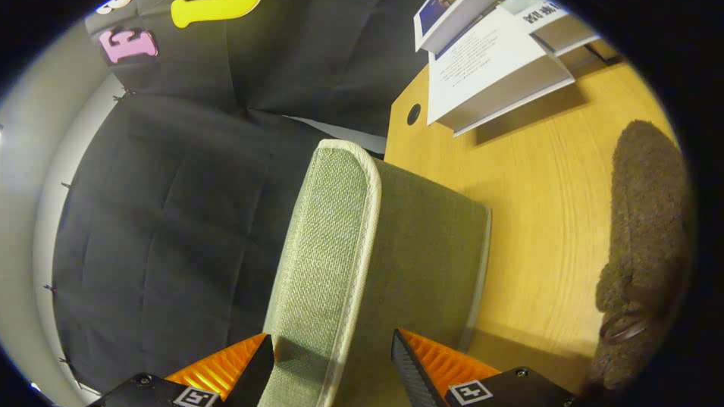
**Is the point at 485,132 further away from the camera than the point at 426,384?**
yes

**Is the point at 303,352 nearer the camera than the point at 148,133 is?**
yes

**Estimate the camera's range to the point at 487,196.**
251 millimetres

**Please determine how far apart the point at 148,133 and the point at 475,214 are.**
1292 millimetres

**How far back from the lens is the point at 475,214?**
219 millimetres

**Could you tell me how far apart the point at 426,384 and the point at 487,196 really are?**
228 millimetres

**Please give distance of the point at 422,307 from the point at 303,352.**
95 millimetres

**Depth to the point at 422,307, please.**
168 millimetres

